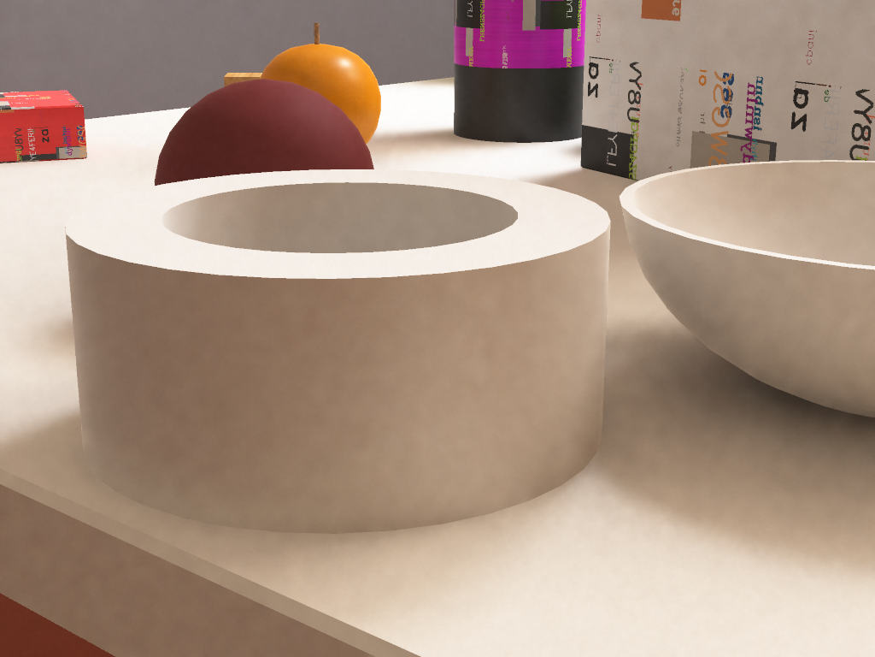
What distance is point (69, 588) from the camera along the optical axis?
10.02 inches

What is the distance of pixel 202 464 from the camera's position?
238 millimetres

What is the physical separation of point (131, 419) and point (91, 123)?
0.578m

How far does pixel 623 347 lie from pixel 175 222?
0.127 metres

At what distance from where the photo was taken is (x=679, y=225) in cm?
35.2

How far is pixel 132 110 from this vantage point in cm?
386.9

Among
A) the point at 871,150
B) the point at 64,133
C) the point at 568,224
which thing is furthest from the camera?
the point at 64,133

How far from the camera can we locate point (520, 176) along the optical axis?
0.606m

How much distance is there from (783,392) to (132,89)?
374.7 cm

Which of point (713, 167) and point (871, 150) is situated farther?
point (871, 150)

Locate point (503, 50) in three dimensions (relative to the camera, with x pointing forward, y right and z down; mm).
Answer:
(699, 36, -150)

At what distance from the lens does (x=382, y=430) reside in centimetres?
23.2

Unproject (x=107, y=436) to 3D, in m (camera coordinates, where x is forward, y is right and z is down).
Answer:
(0.254, -0.065, 0.021)

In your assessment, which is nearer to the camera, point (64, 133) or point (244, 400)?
point (244, 400)

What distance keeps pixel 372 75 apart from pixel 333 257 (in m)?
0.409

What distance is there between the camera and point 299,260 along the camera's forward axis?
0.775 feet

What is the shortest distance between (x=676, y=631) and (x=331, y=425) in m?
0.070

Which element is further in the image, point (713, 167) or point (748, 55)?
point (748, 55)

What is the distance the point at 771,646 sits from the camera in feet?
0.653

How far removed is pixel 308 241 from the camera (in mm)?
317

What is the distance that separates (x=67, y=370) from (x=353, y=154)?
0.102 metres

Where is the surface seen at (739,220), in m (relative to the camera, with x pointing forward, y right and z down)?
(0.367, 0.086, -0.031)

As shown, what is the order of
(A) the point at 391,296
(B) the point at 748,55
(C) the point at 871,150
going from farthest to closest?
(B) the point at 748,55 > (C) the point at 871,150 > (A) the point at 391,296
